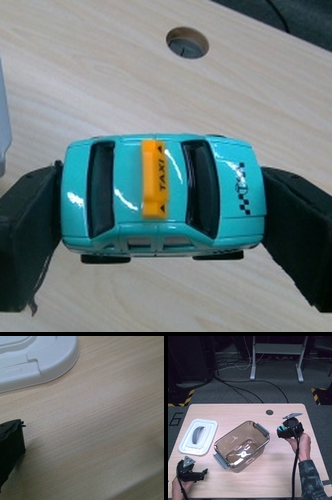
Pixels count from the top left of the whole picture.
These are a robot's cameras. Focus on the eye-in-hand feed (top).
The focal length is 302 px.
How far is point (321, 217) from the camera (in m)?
0.066
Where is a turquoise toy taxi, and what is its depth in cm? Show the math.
Location: (161, 193)
Edge pixels: (61, 200), (263, 194)
Size in pixels = sqrt((263 - 61)**2 + (200 - 194)**2) = 202 px
Actual size ~ 5.7 cm
Depth = focal length * actual size / size in pixels = 302 * 5.7 / 202 = 8.5 cm
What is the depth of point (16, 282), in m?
0.066
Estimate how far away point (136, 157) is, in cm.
8.5
